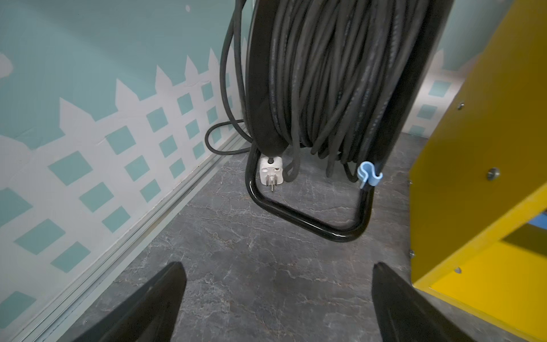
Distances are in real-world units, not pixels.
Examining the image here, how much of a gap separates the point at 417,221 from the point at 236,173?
281mm

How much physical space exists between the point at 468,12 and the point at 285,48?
0.400 m

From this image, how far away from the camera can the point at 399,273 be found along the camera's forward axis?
230mm

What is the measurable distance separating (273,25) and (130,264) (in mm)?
294

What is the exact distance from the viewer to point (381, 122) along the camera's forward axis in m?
0.160

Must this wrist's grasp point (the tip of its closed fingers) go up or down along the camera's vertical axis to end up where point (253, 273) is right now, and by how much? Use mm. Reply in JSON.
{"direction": "down", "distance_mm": 69}

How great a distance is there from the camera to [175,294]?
89 mm

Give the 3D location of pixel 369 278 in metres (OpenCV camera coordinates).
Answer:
(0.111, 0.125, 0.226)

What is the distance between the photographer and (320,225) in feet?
0.839

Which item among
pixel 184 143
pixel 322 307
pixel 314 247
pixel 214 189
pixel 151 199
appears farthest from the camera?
pixel 184 143

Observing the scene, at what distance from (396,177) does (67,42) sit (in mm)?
475

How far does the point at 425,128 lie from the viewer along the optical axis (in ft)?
1.511

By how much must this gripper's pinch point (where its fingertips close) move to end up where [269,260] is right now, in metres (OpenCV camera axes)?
(-0.009, 0.059, 0.143)

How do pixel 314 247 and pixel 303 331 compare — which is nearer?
pixel 303 331

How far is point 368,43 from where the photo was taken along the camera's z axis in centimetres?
14.8

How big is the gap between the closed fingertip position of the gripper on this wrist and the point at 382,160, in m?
0.124

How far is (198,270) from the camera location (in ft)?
0.745

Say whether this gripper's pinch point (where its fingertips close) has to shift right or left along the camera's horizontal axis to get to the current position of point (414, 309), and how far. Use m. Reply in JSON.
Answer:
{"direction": "right", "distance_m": 0.048}

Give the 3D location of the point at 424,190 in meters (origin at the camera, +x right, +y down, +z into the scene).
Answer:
(0.209, 0.033, 0.270)

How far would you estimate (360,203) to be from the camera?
11.50 inches

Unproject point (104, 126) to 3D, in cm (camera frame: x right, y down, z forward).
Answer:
(-22.0, -4.7, 24.5)

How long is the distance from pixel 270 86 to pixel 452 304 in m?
0.294

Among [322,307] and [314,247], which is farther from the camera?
[314,247]

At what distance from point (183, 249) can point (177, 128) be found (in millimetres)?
205

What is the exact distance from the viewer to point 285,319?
0.643 feet

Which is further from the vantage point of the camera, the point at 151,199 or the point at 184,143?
the point at 184,143

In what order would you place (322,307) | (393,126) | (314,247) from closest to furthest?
1. (393,126)
2. (322,307)
3. (314,247)
